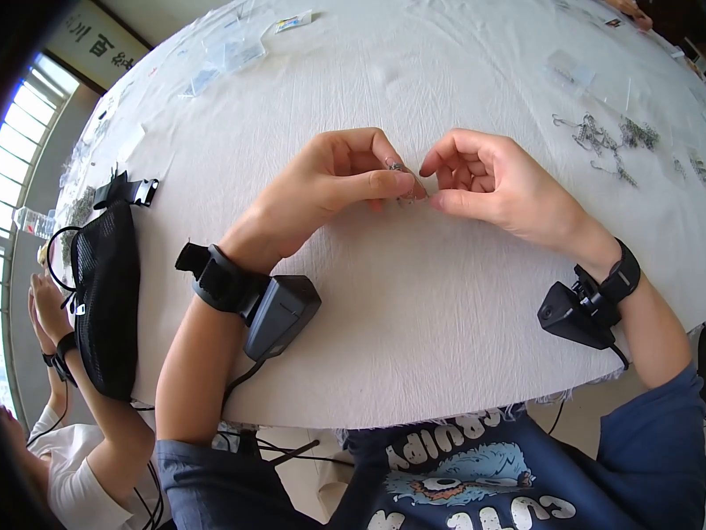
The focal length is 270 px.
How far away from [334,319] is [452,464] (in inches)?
10.38

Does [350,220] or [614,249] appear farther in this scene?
[350,220]

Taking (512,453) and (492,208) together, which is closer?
(492,208)

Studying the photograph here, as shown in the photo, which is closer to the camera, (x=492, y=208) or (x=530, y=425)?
(x=492, y=208)

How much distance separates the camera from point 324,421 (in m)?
0.193

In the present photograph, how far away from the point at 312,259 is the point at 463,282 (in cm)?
12.1

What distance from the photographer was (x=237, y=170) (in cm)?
25.9

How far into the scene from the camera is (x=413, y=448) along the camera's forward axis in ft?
0.994

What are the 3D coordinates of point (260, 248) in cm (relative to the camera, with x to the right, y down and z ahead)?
(-6.2, -1.1, 17.4)

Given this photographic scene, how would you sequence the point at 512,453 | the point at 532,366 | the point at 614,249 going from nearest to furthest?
the point at 614,249 < the point at 532,366 < the point at 512,453

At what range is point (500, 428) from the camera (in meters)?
0.268

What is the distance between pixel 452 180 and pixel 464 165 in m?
0.018

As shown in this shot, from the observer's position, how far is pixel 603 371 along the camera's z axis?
148 mm

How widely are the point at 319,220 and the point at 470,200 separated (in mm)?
96

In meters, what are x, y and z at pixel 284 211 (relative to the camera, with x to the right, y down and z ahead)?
(-0.042, -0.032, 0.161)

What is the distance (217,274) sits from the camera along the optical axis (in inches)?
6.52

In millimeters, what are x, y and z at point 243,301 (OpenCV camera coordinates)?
(-78, 25, 181)

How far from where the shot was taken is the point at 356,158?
190 millimetres

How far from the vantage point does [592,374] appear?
15.1cm

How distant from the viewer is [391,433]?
33.8cm

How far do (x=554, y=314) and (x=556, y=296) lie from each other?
14 millimetres

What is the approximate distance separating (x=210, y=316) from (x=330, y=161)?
13.5 cm

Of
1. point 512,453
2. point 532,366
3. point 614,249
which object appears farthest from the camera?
point 512,453
